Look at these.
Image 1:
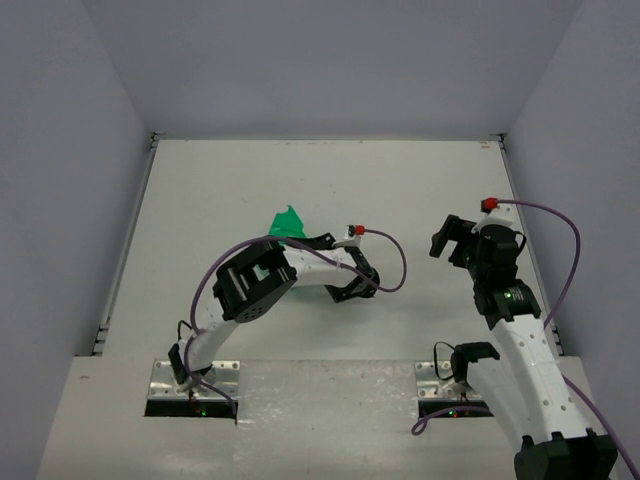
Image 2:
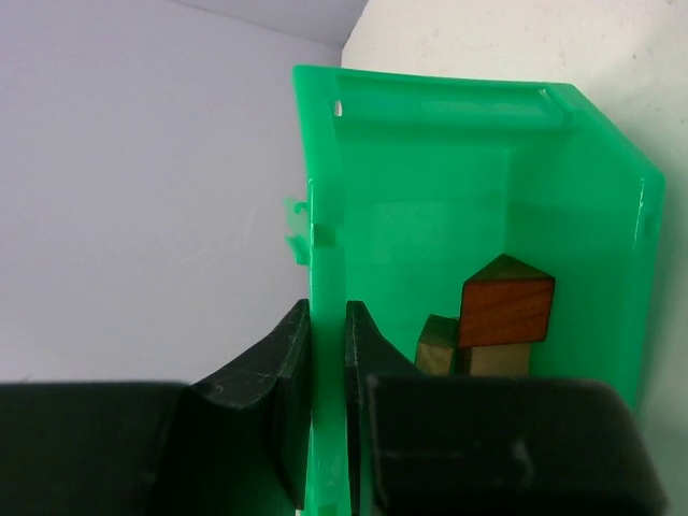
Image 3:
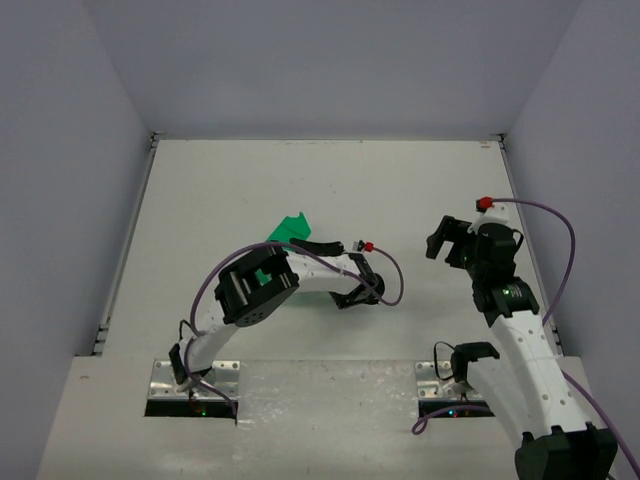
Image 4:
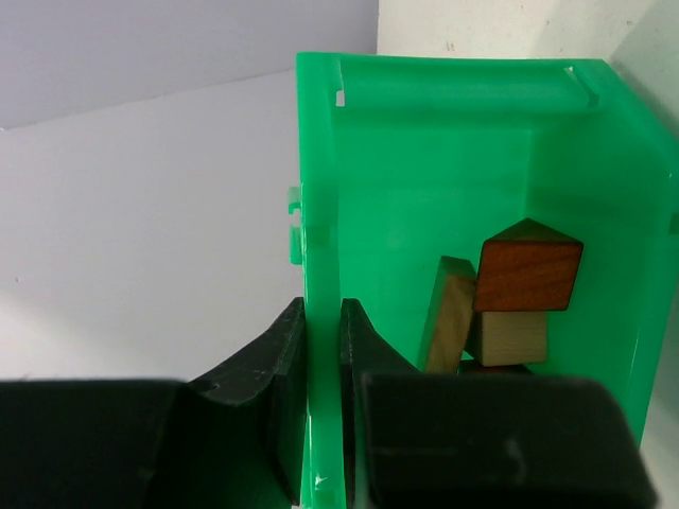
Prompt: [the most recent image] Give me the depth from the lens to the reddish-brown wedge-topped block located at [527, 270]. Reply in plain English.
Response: 7.1 in or so.

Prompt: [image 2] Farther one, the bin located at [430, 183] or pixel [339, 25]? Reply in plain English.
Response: Pixel [339, 25] is more distant.

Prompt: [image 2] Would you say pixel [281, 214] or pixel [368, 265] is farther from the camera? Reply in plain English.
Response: Farther: pixel [281, 214]

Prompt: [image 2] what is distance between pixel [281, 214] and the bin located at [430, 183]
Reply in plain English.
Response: My estimate is 18.5 in.

